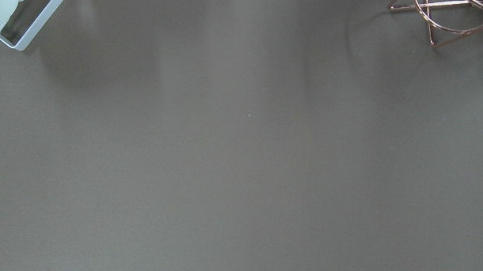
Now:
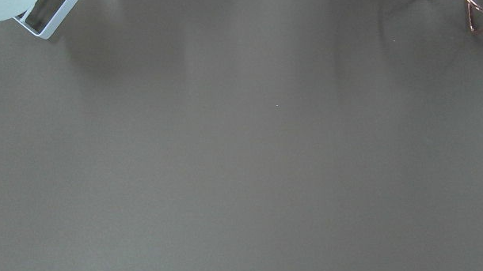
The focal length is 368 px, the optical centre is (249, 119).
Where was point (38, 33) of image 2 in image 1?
[13, 45]
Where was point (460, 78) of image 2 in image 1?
[421, 89]
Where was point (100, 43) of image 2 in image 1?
[76, 54]
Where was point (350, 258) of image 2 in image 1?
[319, 262]
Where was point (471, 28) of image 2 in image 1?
[431, 42]
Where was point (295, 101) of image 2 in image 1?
[266, 111]
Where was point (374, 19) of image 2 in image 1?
[340, 33]
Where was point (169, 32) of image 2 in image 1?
[144, 45]
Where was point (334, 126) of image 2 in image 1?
[304, 135]
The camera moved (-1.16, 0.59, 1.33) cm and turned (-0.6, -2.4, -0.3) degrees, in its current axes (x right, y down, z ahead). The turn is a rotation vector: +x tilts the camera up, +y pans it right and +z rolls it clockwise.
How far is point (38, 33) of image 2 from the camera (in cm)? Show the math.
Match in image 1: (13, 45)
Lens distortion: small
Corrected for the turn = (13, 45) rotated by (0.6, 2.4, 0.3) degrees = (34, 42)
Shift in y = 42 - 33 = 9 px, too small to triangulate
Depth ≈ 37.9 cm
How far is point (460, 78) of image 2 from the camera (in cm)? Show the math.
Match in image 1: (421, 89)
Lens distortion: small
Corrected for the turn = (421, 89) rotated by (0.6, 2.4, 0.3) degrees = (441, 85)
Shift in x = 441 - 460 = -19 px
Pixels from centre = 441 - 249 = 192 px
Depth = (focal length · move right - pixels from centre · move ahead) / shift = (368 · (-1.16) - 192 · 1.33) / (-19) = (-426.88 - 255.36) / (-19) = -682.24 / (-19) = 35.9 cm
